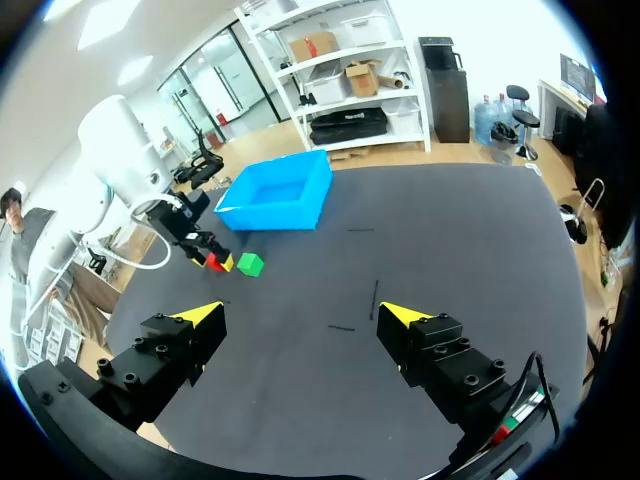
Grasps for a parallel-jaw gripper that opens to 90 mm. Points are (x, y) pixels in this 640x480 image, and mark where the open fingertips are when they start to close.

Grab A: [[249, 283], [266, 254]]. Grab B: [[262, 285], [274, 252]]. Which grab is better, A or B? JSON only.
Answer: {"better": "A", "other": "misses"}

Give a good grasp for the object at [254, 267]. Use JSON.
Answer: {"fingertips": [[244, 285], [263, 252]]}

